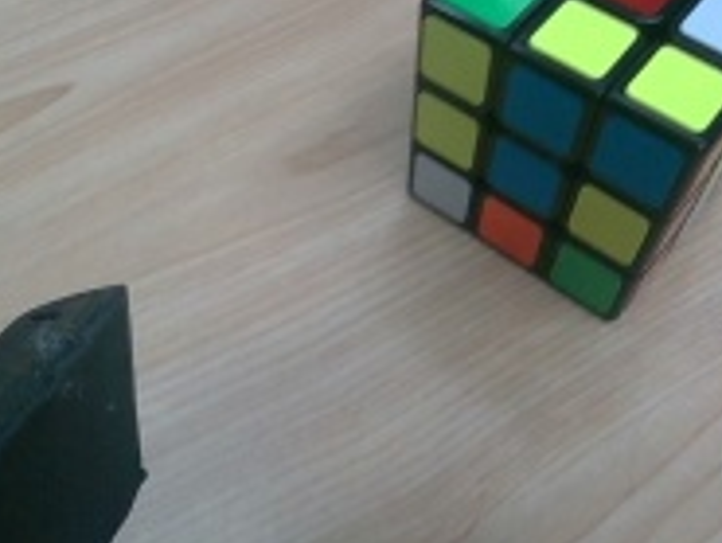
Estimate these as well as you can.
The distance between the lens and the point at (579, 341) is 17.9 centimetres.
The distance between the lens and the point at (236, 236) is 19.4 centimetres.
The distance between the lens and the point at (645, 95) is 13.9 centimetres.
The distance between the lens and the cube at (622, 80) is 14.1 centimetres.
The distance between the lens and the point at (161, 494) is 16.1 centimetres.
